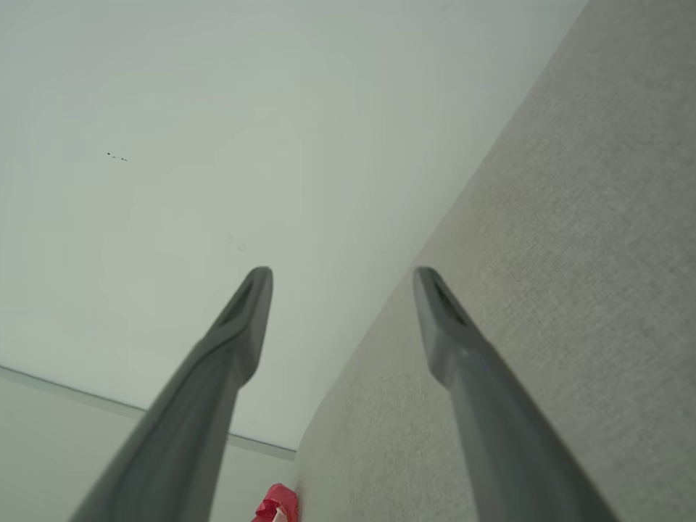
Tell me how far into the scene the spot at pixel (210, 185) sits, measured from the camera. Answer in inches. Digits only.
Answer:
24.8
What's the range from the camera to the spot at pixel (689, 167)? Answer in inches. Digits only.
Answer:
6.7
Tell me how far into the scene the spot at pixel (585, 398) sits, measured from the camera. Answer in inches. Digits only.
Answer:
7.1
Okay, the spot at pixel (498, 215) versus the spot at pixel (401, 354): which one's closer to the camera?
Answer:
spot at pixel (498, 215)
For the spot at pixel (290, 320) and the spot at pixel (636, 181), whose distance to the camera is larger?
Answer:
spot at pixel (290, 320)
